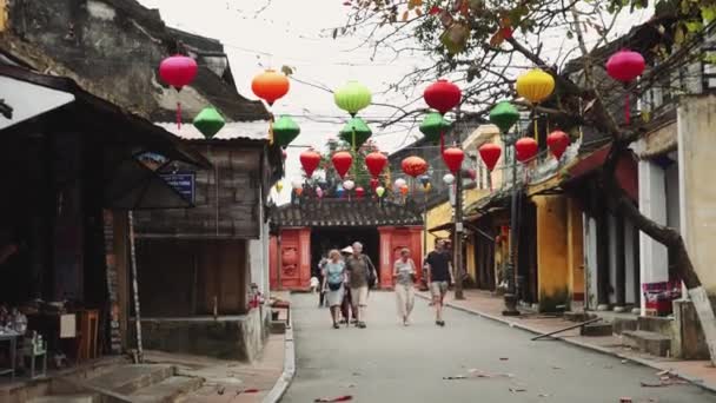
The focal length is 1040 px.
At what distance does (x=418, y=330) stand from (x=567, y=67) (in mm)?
7897

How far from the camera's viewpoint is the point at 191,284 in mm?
16188

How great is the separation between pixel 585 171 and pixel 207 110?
11148 mm

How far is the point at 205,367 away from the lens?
48.2 ft

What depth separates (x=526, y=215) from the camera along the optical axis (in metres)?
31.8

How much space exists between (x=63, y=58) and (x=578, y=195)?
13580mm

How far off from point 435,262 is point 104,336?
1230 centimetres

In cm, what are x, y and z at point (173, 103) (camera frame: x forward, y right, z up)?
(1738, -307, 164)

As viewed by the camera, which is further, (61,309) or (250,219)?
(250,219)

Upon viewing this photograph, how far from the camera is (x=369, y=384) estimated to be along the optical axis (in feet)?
43.5

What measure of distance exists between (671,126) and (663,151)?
827mm

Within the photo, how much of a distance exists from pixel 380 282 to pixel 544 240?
21.9 metres

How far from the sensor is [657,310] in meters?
18.2

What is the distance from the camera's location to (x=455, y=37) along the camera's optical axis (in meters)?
8.81

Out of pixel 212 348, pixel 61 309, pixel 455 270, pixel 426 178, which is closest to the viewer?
pixel 61 309

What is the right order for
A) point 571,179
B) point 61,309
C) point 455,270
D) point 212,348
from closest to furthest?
point 61,309 → point 212,348 → point 571,179 → point 455,270

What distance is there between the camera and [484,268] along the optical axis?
46.8 meters

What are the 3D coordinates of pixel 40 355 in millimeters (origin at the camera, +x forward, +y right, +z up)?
(10914, -3322, -1609)

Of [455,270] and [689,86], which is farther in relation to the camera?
[455,270]

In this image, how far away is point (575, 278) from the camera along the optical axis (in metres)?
27.6

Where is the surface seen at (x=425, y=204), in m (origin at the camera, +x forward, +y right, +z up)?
(56.31, 3.66, -0.16)

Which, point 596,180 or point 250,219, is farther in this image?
point 596,180

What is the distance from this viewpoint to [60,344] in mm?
12328
